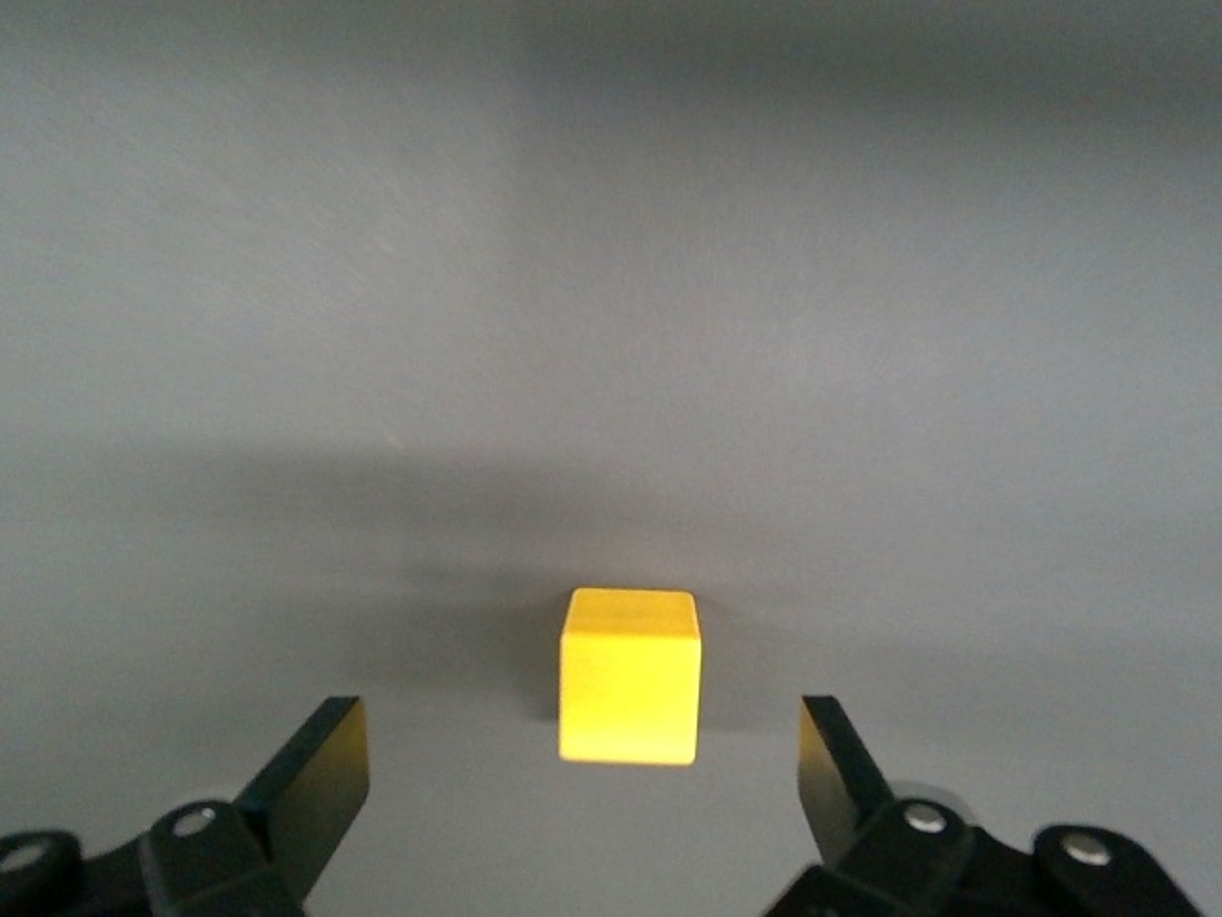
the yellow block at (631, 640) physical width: 0.048 meters.
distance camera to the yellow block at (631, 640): 0.255 meters.
